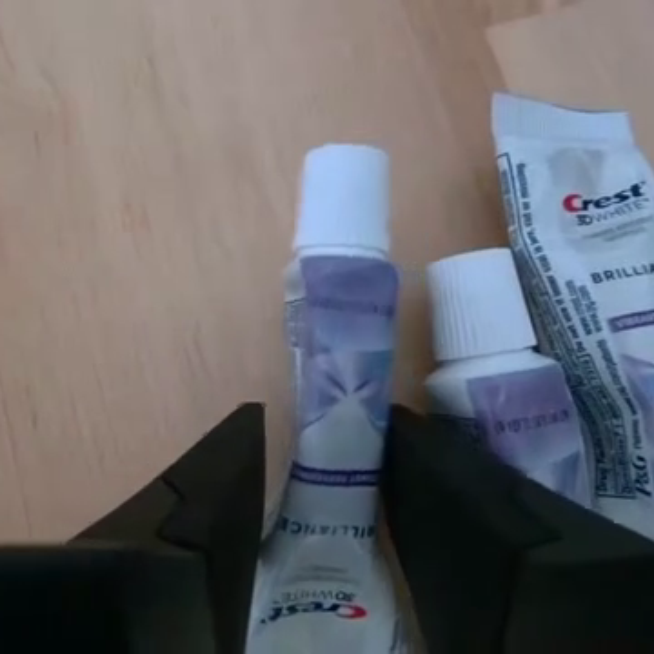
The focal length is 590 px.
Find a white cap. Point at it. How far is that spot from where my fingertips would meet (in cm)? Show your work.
Where the fingertips would meet: pixel (324, 435), depth ≈ 11.0 cm
White cap: pixel (340, 195), depth ≈ 9.4 cm
Forward = object depth − fingertip depth = 9.4 − 11.0 = -1.6 cm
Right of the fingertips ≈ 0.1 cm
Down from the fingertips ≈ -4.1 cm
Total distance = √(forward² + right² + down²) = √((-1.6)² + 0.1² + (-4.1)²) = 4.4 cm
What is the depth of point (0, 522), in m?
0.116
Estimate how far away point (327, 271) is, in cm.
8.9
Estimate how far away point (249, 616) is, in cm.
9.3
